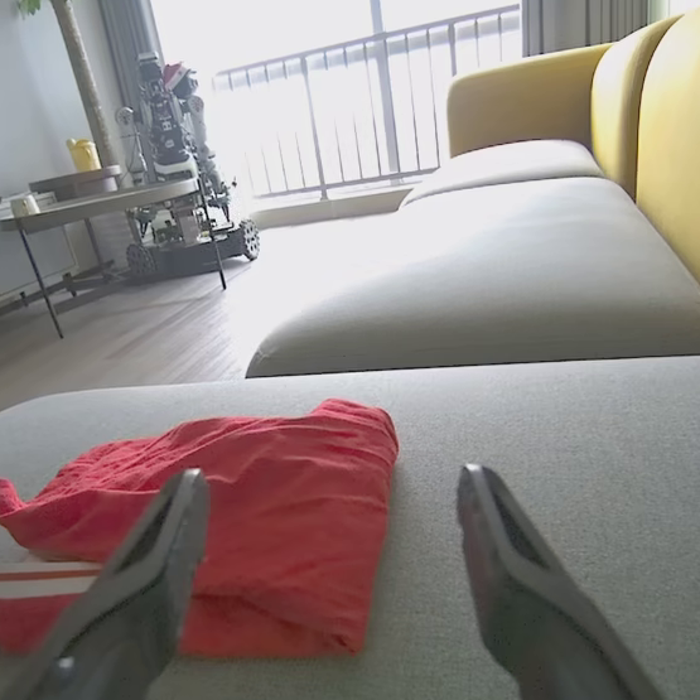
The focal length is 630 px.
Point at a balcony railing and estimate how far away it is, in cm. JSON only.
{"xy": [329, 110], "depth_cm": 361.8}
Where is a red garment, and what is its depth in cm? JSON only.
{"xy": [297, 469], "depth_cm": 30.7}
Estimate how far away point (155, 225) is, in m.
3.113
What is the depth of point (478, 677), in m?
0.243
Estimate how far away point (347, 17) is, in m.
3.399
